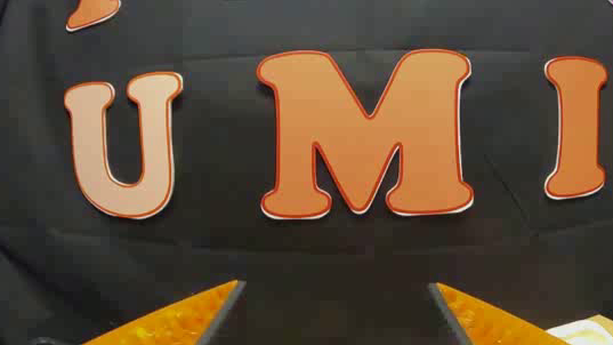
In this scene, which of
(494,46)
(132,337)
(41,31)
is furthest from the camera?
(41,31)

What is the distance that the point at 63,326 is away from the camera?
725mm

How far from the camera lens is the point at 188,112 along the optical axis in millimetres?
630

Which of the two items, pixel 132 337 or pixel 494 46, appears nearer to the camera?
pixel 132 337

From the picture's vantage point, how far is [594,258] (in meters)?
0.572

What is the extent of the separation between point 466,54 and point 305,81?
0.945ft

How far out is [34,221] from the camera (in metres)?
0.698

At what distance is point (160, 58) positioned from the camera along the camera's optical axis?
0.632 metres

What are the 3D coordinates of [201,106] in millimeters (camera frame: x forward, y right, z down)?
(626, -190, -131)

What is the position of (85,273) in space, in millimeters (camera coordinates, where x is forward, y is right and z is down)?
(698, -510, 272)

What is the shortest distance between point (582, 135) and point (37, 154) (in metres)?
1.161

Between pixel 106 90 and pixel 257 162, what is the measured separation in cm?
37.0

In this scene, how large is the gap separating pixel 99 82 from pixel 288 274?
22.71 inches

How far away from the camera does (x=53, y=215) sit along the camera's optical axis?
2.271 ft

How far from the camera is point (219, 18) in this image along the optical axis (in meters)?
0.609

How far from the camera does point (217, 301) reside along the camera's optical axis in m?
0.135

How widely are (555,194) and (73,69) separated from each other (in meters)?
1.030

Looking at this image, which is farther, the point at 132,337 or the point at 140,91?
the point at 140,91

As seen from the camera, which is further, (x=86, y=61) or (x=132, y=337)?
(x=86, y=61)

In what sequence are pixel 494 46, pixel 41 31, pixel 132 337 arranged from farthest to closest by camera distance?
1. pixel 41 31
2. pixel 494 46
3. pixel 132 337

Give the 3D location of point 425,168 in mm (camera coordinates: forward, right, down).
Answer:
(584, 197, -6)

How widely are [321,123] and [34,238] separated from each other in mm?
761

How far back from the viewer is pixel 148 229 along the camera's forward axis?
66.9 cm
